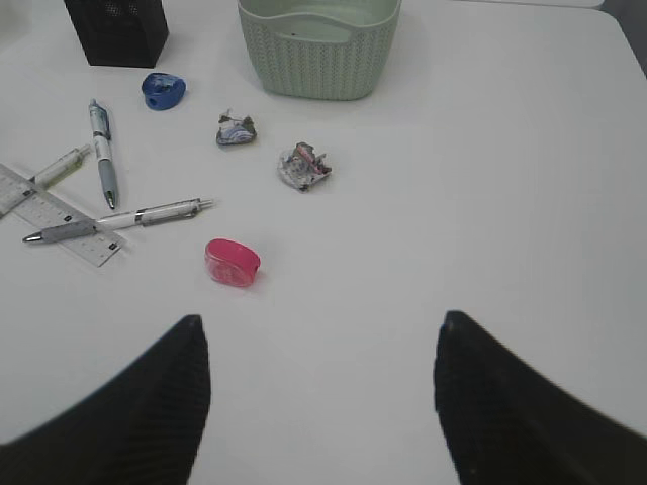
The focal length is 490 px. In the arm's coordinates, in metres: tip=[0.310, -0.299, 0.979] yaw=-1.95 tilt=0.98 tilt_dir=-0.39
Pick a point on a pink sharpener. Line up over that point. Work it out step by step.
Pink sharpener: at (234, 261)
Spot straight below the gripper: (308, 451)
Gap right in the image ≈ -0.053 m
Gap up in the image ≈ 0.123 m
Image right, in the arm's axes = (cos(yaw), sin(yaw)) = (cos(-1.95), sin(-1.95)) = (-0.370, -0.929)
Image up, in the arm's axes = (-sin(yaw), cos(yaw)) = (0.929, -0.370)
Move = gap right × image right + gap up × image up = -0.053 × (-0.370, -0.929) + 0.123 × (0.929, -0.370) = (0.134, 0.004) m
New position = tip + move = (0.310, -0.299) + (0.134, 0.004) = (0.444, -0.295) m
Distance to move = √(0.134² + 0.004²) = 0.134 m
Lined up before moving (within 0.02 m)? 0.134 ≥ 0.02, so no
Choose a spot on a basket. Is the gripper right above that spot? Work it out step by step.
Basket: at (320, 47)
Spot straight below the gripper: (308, 451)
Gap right in the image ≈ 0.013 m
Gap up in the image ≈ 0.352 m
Image right, in the arm's axes = (cos(yaw), sin(yaw)) = (cos(-1.95), sin(-1.95)) = (-0.370, -0.929)
Image up, in the arm's axes = (-sin(yaw), cos(yaw)) = (0.929, -0.370)
Move = gap right × image right + gap up × image up = 0.013 × (-0.370, -0.929) + 0.352 × (0.929, -0.370) = (0.322, -0.142) m
New position = tip + move = (0.310, -0.299) + (0.322, -0.142) = (0.632, -0.441) m
Distance to move = √(0.322² + (-0.142)²) = 0.352 m
Lined up (within 0.02 m)? 0.352 ≥ 0.02, so no
